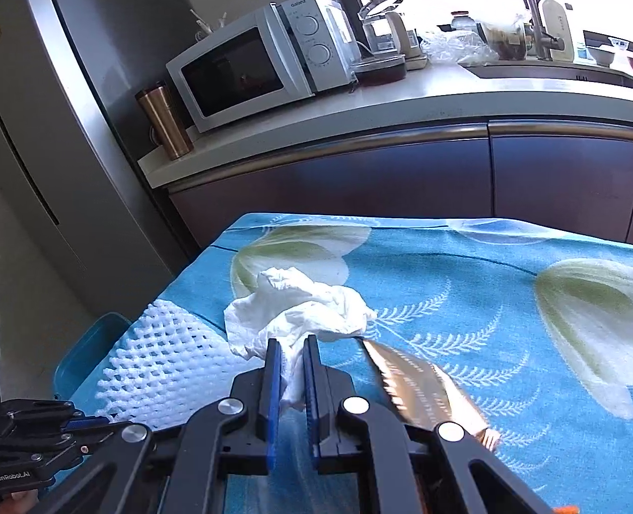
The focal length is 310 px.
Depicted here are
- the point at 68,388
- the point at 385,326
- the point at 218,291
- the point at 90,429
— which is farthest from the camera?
the point at 68,388

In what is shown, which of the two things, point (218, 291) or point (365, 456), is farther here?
point (218, 291)

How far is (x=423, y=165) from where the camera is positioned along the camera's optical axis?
491 mm

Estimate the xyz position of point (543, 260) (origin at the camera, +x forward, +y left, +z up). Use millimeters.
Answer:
(203, -185, 0)

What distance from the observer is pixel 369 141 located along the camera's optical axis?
495 mm

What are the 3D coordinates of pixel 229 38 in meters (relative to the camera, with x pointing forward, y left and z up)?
(0.580, 0.192, 0.524)

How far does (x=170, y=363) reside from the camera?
7.15 inches

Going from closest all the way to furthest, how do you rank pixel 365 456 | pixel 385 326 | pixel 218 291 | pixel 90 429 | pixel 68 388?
pixel 365 456 → pixel 90 429 → pixel 385 326 → pixel 218 291 → pixel 68 388

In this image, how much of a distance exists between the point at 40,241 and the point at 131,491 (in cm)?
153.3

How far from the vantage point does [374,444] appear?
0.06 metres

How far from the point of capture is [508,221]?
0.813 feet

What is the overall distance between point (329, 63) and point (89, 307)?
1502mm

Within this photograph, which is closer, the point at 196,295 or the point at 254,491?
the point at 254,491

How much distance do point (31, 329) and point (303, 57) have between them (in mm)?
1587

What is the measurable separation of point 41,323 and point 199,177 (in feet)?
4.02

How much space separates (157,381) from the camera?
0.17m

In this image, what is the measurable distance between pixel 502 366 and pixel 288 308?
0.14 m

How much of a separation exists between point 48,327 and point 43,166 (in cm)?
89.6

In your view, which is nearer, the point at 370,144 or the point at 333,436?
the point at 333,436

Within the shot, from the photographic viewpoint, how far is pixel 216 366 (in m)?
0.18

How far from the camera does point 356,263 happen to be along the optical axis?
28.9 centimetres

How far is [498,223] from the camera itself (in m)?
0.25

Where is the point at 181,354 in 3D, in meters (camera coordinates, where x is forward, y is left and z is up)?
(0.187, 0.091, -0.066)
